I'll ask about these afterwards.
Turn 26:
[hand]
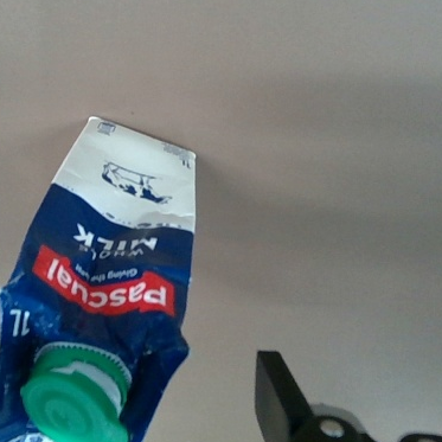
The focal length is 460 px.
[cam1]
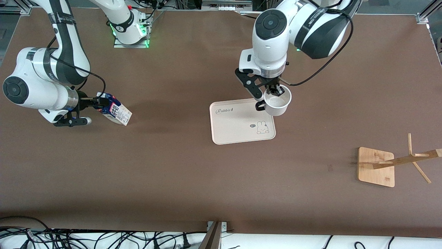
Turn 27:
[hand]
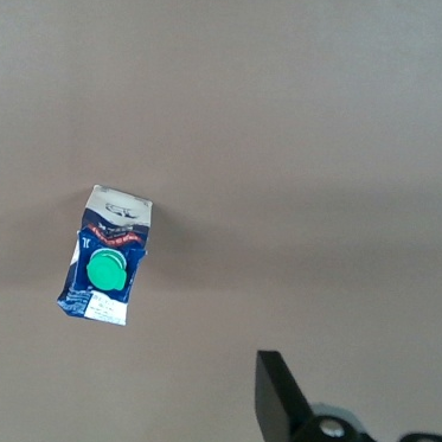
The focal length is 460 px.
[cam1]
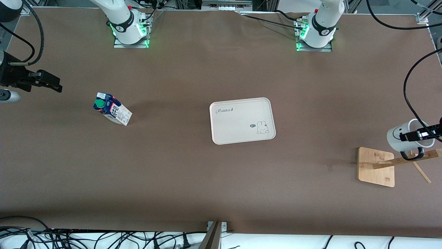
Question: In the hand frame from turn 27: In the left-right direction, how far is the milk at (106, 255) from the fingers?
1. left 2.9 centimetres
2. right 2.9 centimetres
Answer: 1

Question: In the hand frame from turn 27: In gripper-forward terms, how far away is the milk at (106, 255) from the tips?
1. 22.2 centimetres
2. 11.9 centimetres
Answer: 1

